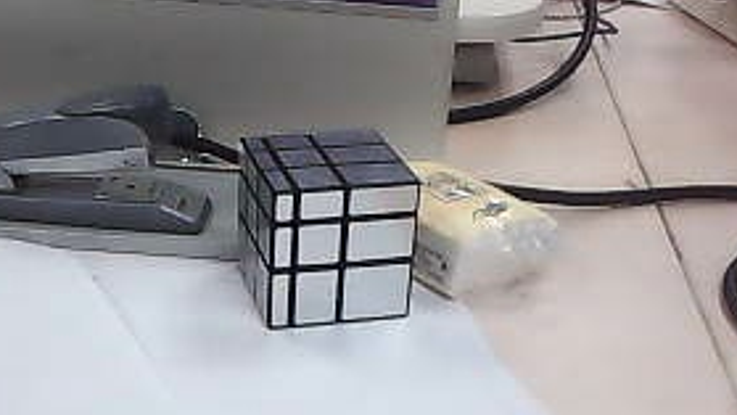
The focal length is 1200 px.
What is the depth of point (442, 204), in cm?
49.3
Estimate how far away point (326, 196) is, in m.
0.436
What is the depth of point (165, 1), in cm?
56.4
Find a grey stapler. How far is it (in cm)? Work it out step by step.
Position in the image: (64, 165)
Opposite edges: (52, 222), (61, 104)
Apparent size = sqrt((61 - 52)^2 + (222 - 104)^2) = 118 px
Actual size: about 5.1 cm
Distance from the camera = focal length * actual size / apparent size = 1200 * 5.1 / 118 = 51.9 cm
